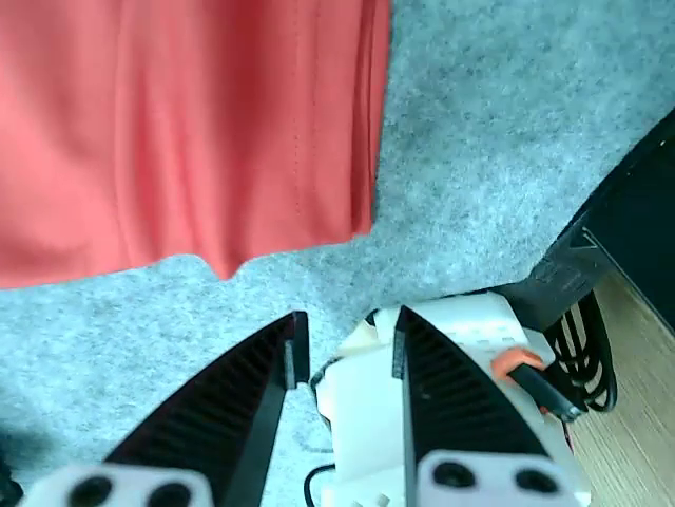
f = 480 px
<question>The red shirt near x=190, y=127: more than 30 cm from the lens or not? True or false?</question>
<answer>False.</answer>
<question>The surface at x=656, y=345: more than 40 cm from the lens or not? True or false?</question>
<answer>False.</answer>
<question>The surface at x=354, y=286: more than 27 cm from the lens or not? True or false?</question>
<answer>False.</answer>
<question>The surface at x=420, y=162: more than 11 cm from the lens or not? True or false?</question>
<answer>True.</answer>
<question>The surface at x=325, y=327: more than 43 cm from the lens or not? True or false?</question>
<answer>False.</answer>
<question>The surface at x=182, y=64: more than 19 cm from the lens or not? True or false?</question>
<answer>False.</answer>
